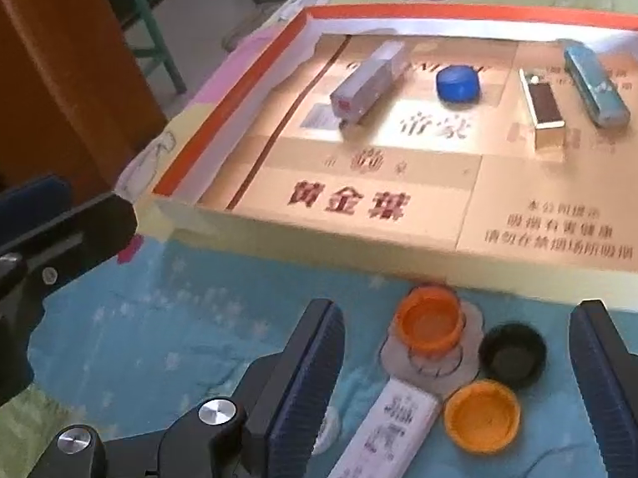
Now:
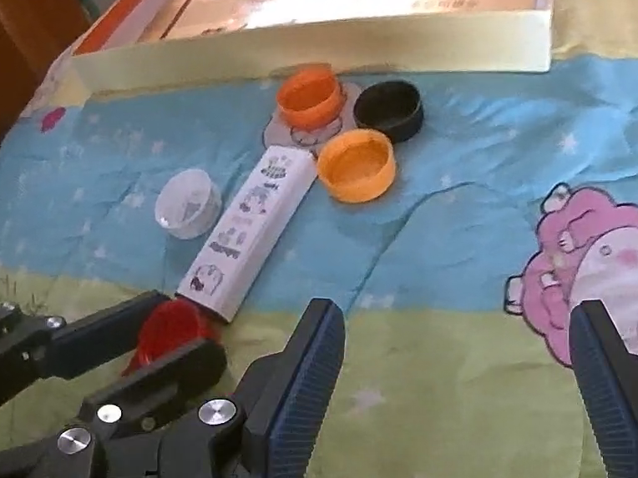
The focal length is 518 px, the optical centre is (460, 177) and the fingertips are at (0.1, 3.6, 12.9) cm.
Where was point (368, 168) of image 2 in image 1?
[491, 417]
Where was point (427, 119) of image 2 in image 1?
[548, 366]
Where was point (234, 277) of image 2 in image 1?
out of view
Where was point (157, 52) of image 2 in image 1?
[257, 226]
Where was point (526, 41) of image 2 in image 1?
out of view
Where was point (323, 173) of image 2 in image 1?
[447, 418]
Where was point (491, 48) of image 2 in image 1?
[617, 296]
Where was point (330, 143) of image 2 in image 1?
[455, 388]
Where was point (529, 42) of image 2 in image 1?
out of view
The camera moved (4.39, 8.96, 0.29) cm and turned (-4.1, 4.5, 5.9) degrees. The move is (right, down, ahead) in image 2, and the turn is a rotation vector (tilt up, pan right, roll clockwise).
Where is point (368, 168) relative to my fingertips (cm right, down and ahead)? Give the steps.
In image 1: (491, 417)
Lens distortion: too large to triangulate
Estimated depth ≈ 20.4 cm
Right of the camera = (x - centre x) * depth / focal length = (368 - 460) * 20.4 / 518 = -3.6 cm
Down from the camera = (y - centre y) * depth / focal length = (168 - 177) * 20.4 / 518 = -0.4 cm
Offset = (right, down, depth) - fingertips = (-3.6, -0.4, 20.4) - (0.1, 3.6, 12.9) = (-3.7, -4.0, 7.5) cm
Between the fingers? no
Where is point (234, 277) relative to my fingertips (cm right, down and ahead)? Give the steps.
In image 1: out of view, so can't triangulate
Estimated depth ≈ 17.2 cm
Right of the camera ≈ -8.2 cm
Down from the camera ≈ 3.6 cm
Offset = (right, down, depth) - fingertips = (-8.2, 3.6, 17.2) - (0.1, 3.6, 12.9) = (-8.3, 0.0, 4.3) cm
Between the fingers? no
